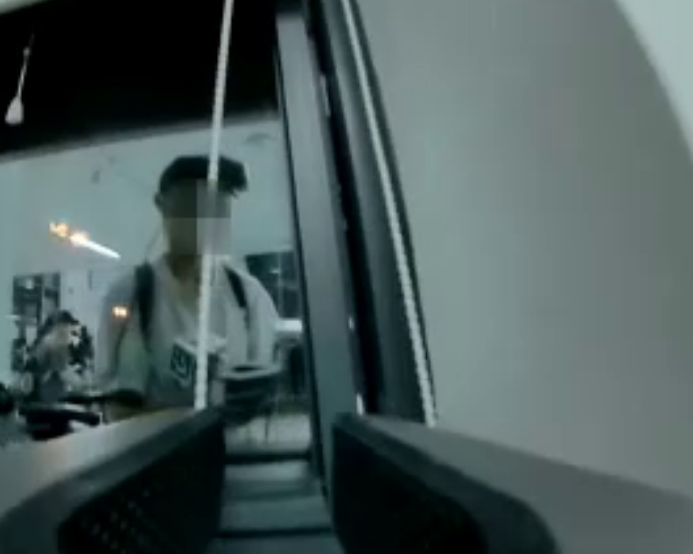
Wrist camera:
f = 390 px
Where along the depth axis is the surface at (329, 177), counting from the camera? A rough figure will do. That's 342 mm.
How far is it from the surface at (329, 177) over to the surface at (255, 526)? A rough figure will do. They're about 302 mm apart.
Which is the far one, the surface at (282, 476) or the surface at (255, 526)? That would be the surface at (282, 476).
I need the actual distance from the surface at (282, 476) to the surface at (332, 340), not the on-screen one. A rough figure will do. Around 142 mm.
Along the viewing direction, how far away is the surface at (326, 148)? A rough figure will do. The depth is 345 mm.
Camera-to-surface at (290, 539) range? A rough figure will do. I'd estimate 313 mm.
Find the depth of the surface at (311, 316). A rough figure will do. About 327 mm.
